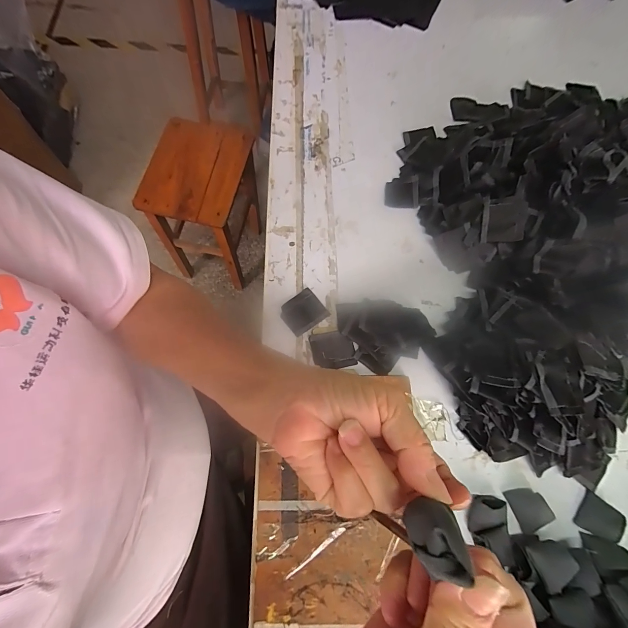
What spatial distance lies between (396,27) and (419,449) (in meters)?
0.79

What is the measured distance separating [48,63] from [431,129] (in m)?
1.76

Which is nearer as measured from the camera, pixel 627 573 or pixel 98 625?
pixel 98 625

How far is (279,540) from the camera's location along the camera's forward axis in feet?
1.03

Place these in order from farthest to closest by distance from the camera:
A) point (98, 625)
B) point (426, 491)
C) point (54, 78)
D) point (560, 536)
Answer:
point (54, 78), point (560, 536), point (98, 625), point (426, 491)

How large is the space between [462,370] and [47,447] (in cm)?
37.8

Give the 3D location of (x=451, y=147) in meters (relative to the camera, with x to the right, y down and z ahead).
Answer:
(0.206, -0.250, 0.488)

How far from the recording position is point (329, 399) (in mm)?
170

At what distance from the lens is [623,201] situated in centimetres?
40.1

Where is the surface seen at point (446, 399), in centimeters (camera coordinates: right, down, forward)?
(16.3, 10.7, 39.0)

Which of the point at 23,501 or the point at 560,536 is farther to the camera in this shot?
the point at 560,536

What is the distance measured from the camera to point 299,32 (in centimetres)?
61.0

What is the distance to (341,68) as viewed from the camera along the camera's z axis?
57.7 cm

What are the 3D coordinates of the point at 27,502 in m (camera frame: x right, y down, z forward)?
(-0.151, 0.099, 0.154)

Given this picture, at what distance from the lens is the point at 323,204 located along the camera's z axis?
18.59 inches

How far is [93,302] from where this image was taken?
20.8 centimetres

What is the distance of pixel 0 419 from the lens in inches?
5.67

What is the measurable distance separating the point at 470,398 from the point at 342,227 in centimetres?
28.0

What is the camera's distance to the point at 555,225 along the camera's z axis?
15.95 inches

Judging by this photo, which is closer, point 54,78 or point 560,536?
point 560,536

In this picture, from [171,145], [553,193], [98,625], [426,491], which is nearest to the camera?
[426,491]

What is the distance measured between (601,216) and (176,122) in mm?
1012

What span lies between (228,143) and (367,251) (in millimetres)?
668
